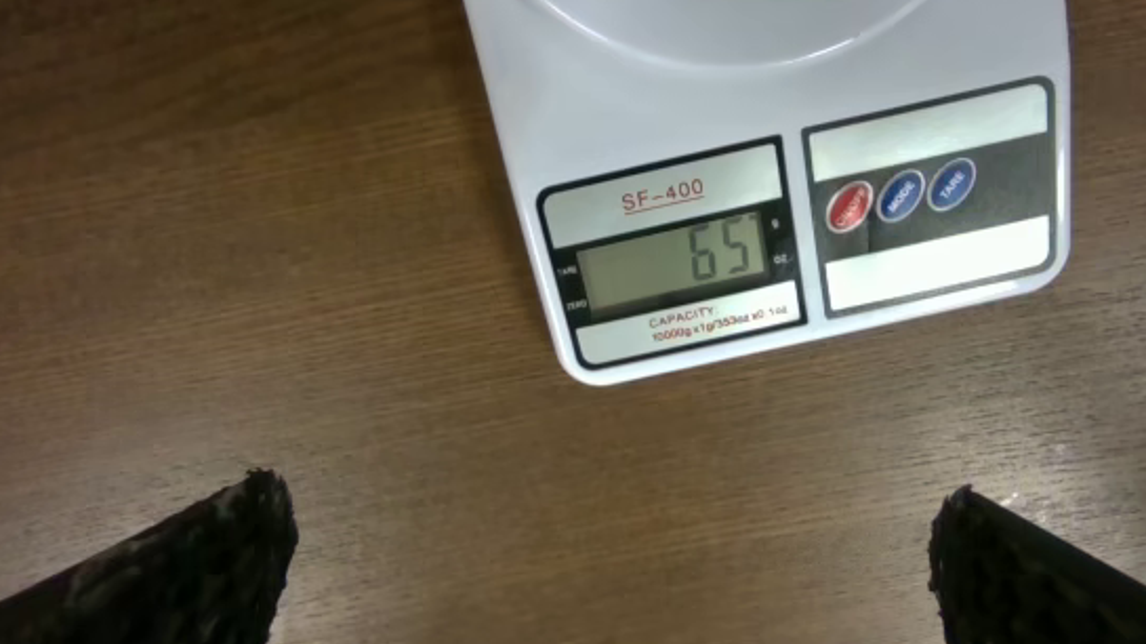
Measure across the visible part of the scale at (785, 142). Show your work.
Physical size ≈ 15.4 cm
Edges: (501, 143), (1067, 143)
Size in pixels = 1067 - 501 = 566 px
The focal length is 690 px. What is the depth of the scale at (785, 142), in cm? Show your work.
Distance from the camera = focal length * physical size / size in pixels = 690 * 15.4 / 566 = 18.8 cm
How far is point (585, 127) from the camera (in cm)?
18.0
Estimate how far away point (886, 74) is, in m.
0.179
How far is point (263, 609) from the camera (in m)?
0.087
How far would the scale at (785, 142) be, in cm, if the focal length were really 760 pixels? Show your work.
Distance from the camera = focal length * physical size / size in pixels = 760 * 15.4 / 566 = 20.7 cm
